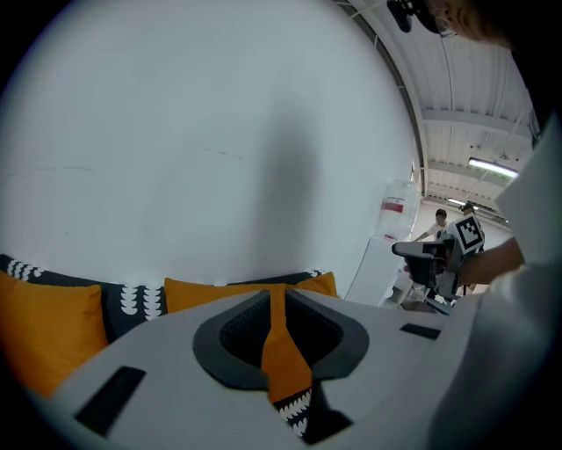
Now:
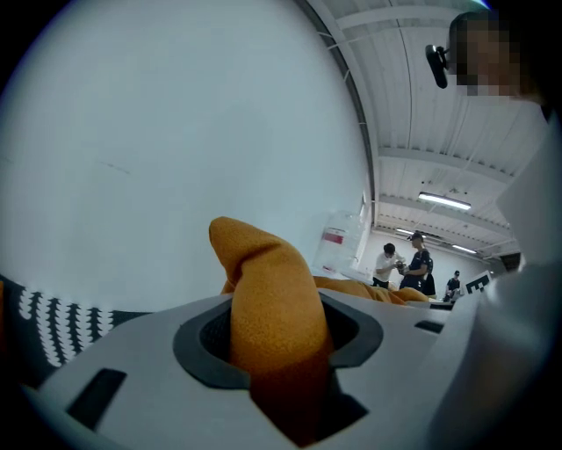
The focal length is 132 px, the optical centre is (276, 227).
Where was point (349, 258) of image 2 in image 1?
[409, 227]
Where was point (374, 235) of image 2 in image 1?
[425, 206]
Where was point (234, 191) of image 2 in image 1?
[321, 168]
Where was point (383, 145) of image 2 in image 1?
[426, 107]
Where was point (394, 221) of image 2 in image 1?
[445, 189]
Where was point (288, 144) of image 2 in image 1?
[351, 122]
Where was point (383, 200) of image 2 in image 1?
[432, 167]
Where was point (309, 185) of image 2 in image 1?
[369, 158]
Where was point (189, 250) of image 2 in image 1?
[293, 221]
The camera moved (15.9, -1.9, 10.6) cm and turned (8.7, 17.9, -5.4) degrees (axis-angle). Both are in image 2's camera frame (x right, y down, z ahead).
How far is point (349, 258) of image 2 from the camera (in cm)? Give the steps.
Match in image 1: (409, 227)
Lens distortion: too large to triangulate
Estimated depth ≈ 84.4 cm
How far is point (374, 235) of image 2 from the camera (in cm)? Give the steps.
Match in image 1: (425, 206)
Lens distortion: too large to triangulate
Estimated depth ≈ 462.9 cm
